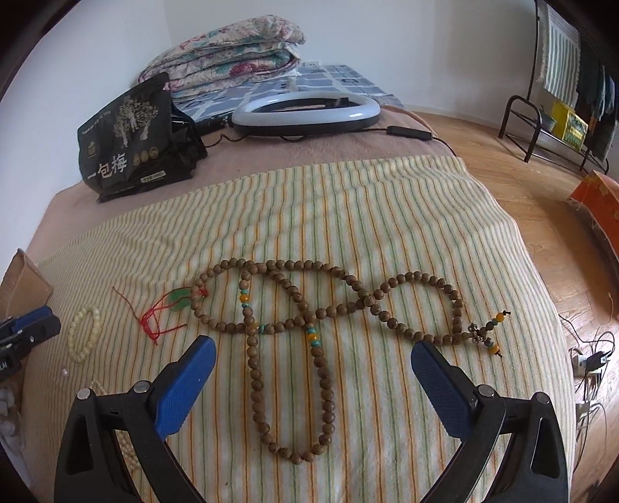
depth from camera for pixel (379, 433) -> 102 mm
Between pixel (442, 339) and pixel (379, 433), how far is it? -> 66 mm
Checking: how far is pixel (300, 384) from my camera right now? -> 122 mm
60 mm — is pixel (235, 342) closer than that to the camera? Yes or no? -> no
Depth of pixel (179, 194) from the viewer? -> 249 mm
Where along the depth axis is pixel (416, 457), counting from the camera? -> 90 mm
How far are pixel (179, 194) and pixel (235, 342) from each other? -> 210 mm
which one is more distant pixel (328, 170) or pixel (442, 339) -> pixel (328, 170)
